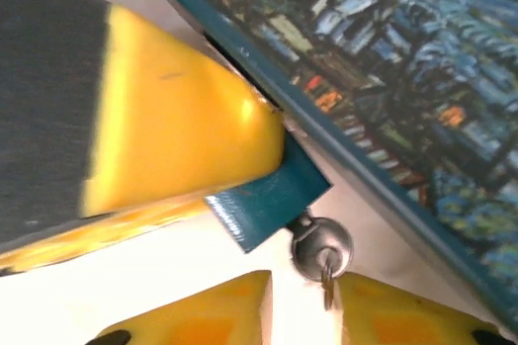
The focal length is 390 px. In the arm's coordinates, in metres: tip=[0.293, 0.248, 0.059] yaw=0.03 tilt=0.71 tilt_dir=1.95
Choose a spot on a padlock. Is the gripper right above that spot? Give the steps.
Padlock: at (269, 201)
Where the gripper would land: (303, 289)
Gap right in the picture ≈ -0.003 m
Gap up in the picture ≈ 0.020 m
Picture right, in the arm's axes = (cos(yaw), sin(yaw)) = (cos(0.03), sin(0.03)) = (1.000, 0.030)
Picture up, in the arm's axes = (-sin(yaw), cos(yaw)) = (-0.030, 1.000)
Move = gap right * picture right + gap up * picture up = -0.003 * (1.000, 0.030) + 0.020 * (-0.030, 1.000) = (-0.004, 0.020) m
Goal = tip + move = (0.293, 0.248) + (-0.004, 0.020) = (0.289, 0.268) m
Length of the move = sqrt((-0.004)^2 + 0.020^2) = 0.02040 m
Lined up (within 0.02 m)? 0.02040 >= 0.02, so no
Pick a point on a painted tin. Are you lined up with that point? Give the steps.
Painted tin: at (459, 79)
Where the gripper would land: (303, 289)
Gap right in the picture ≈ 0.035 m
Gap up in the picture ≈ 0.039 m
Picture right, in the arm's axes = (cos(yaw), sin(yaw)) = (cos(0.03), sin(0.03)) = (1.000, 0.030)
Picture up, in the arm's axes = (-sin(yaw), cos(yaw)) = (-0.030, 1.000)
Move = gap right * picture right + gap up * picture up = 0.035 * (1.000, 0.030) + 0.039 * (-0.030, 1.000) = (0.034, 0.040) m
Goal = tip + move = (0.293, 0.248) + (0.034, 0.040) = (0.327, 0.288) m
Length of the move = sqrt(0.034^2 + 0.040^2) = 0.052 m
Lined up (within 0.02 m)? 0.052 >= 0.02, so no
